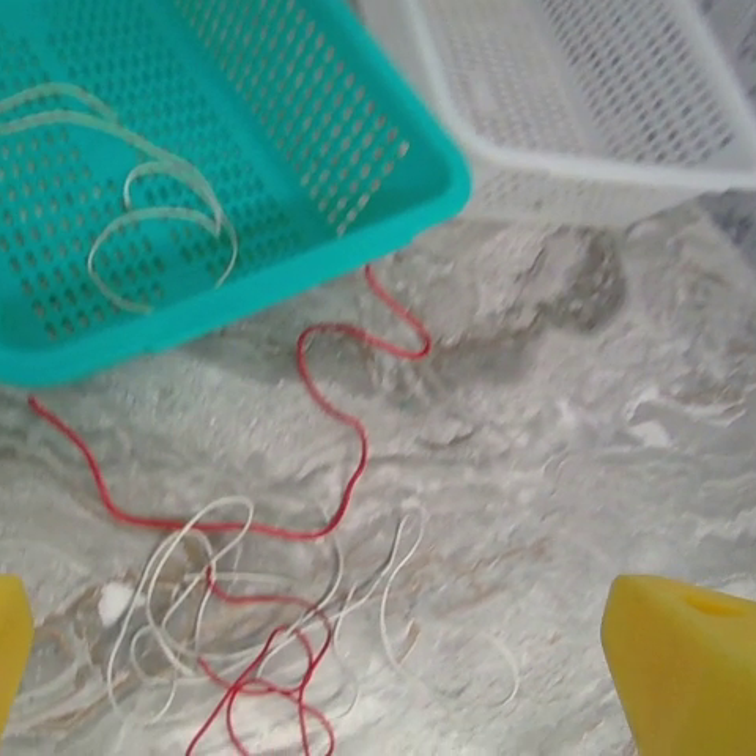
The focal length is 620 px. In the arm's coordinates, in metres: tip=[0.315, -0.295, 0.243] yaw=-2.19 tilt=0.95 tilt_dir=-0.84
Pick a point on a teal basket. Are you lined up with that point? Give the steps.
Teal basket: pixel (328, 166)
Spot straight below the gripper: (173, 666)
Error right in the image ~ 0.063 m
Error up in the image ~ 0.281 m
Image right, in the arm's axes = (cos(yaw), sin(yaw)) = (cos(-2.19), sin(-2.19)) = (-0.580, -0.814)
Image up, in the arm's axes = (-sin(yaw), cos(yaw)) = (0.814, -0.580)
Move = error right * image right + error up * image up = 0.063 * (-0.580, -0.814) + 0.281 * (0.814, -0.580) = (0.192, -0.214) m
Target = tip + move = (0.315, -0.295) + (0.192, -0.214) = (0.507, -0.509) m
Distance to move = sqrt(0.192**2 + (-0.214)**2) = 0.288 m
Lined up (within 0.02 m)? 0.288 >= 0.02, so no
